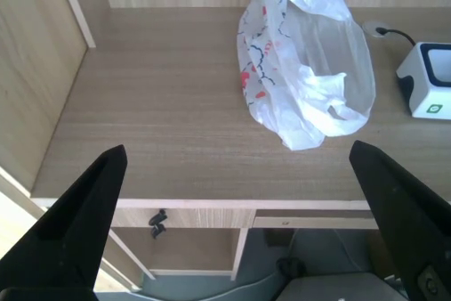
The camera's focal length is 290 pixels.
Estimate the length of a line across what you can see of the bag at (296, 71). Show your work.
Actual size ≈ 20.8 cm
Opposite edges: (241, 79), (370, 62)
Size in the image = √((370 − 241)² + (79 − 62)²) = 130 px
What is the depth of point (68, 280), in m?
0.081
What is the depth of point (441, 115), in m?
0.457
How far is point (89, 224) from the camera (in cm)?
9.3
